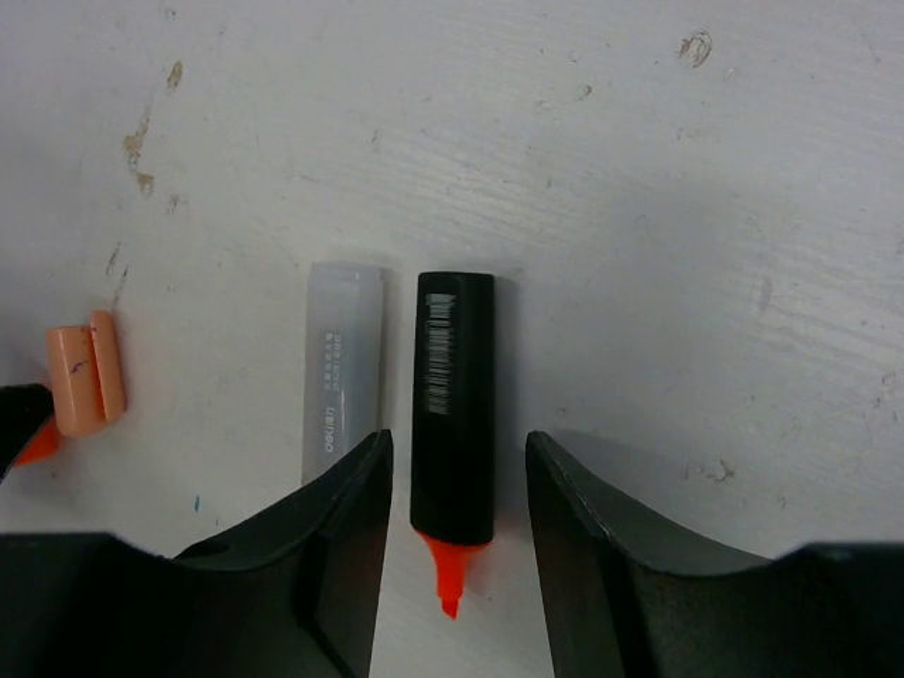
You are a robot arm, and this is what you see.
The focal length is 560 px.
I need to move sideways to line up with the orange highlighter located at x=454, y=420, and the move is 1 millimetre to the left.
